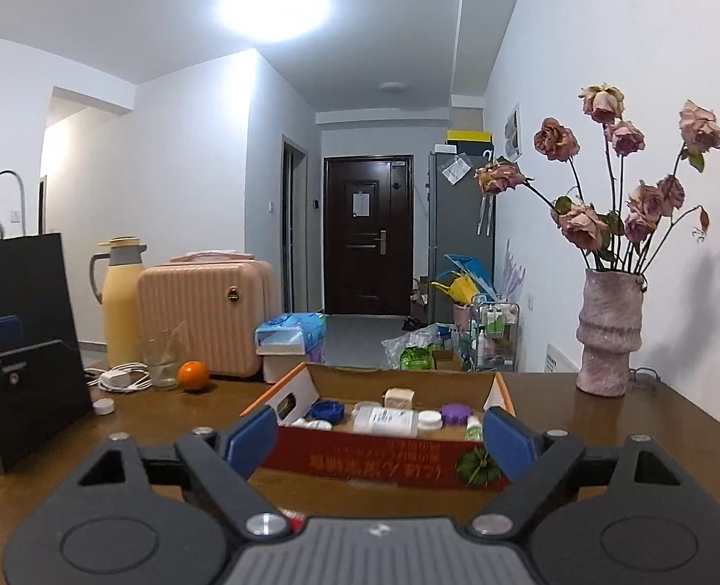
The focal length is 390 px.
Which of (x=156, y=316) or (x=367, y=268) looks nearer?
(x=156, y=316)

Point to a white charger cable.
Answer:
(121, 380)

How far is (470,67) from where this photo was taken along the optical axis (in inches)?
110.05

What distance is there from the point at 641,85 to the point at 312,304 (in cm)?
433.1

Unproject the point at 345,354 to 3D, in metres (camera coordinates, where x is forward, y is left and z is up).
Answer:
(3.558, 0.137, -0.574)

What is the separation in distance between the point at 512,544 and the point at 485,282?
2761mm

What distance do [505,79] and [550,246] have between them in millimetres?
1490

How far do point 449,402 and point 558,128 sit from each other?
472 mm

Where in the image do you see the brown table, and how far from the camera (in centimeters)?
[656,418], 48.8 centimeters

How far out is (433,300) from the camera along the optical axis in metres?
3.262

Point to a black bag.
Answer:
[18, 279]

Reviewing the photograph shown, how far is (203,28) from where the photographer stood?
2235 millimetres

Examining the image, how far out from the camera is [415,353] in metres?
2.729

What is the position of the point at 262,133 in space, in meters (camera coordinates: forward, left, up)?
(3.102, 0.859, 1.398)

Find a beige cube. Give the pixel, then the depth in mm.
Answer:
(399, 396), 567 mm

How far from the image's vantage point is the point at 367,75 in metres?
3.431

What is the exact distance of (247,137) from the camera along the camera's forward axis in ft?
9.198

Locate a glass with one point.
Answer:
(161, 362)

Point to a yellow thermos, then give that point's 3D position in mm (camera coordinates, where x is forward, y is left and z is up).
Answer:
(119, 305), at (753, 548, -19)

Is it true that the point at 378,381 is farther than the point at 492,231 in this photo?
No

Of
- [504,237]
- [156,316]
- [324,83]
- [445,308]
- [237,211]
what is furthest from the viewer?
[324,83]

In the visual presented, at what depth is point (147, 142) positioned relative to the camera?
294.9 centimetres

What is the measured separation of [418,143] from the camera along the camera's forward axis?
4.654 metres
